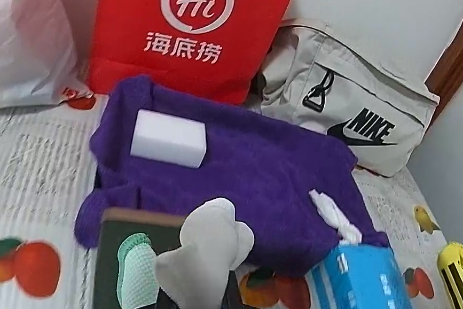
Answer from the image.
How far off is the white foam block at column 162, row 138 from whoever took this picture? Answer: about 34.9 centimetres
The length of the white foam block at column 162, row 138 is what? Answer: about 8.1 centimetres
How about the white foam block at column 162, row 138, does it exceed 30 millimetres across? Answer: yes
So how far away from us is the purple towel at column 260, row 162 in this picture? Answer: about 42.2 centimetres
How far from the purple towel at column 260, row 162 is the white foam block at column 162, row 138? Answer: about 14.2 centimetres
